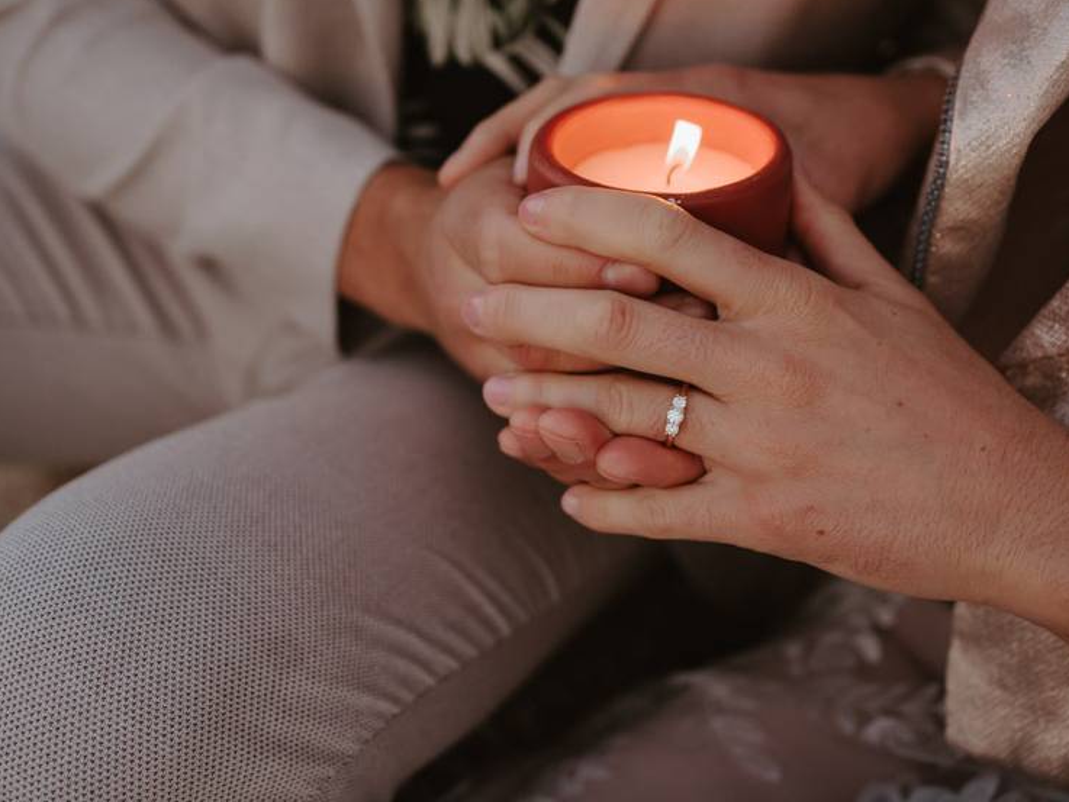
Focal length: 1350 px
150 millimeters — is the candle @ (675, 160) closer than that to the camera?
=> no
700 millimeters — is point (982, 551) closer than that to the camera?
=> yes
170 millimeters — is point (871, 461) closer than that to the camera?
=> no
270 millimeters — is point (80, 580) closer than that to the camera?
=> no
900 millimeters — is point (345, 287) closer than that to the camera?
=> yes
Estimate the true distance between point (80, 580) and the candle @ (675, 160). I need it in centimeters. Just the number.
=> 21.1
